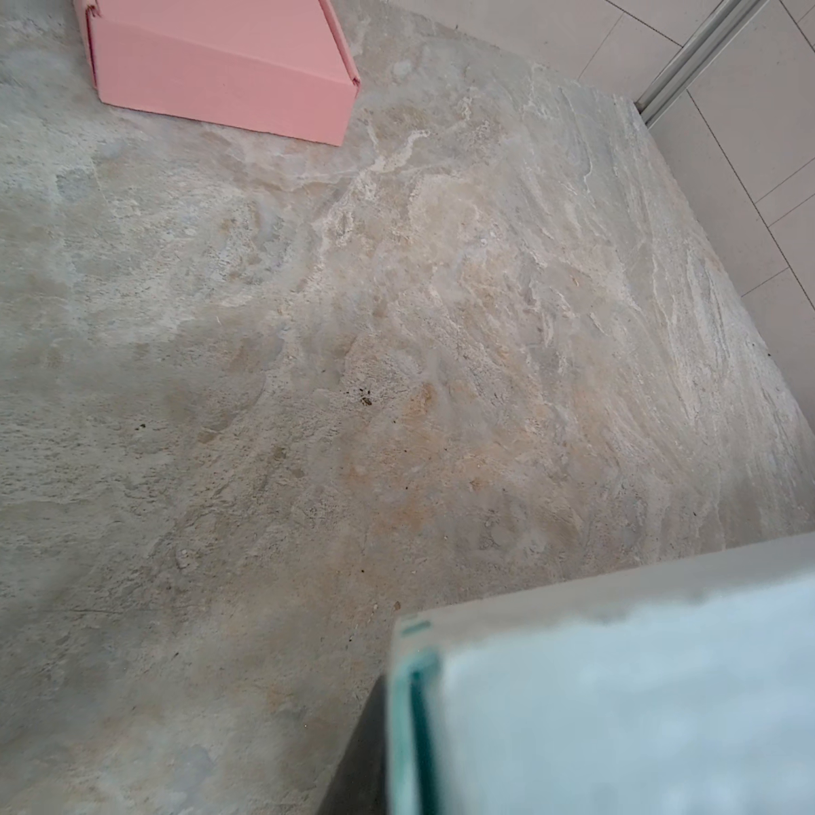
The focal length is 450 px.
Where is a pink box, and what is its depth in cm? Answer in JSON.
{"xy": [243, 63], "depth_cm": 26.7}
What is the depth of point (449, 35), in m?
0.484
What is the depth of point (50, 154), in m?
0.233
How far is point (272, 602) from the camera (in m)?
0.208
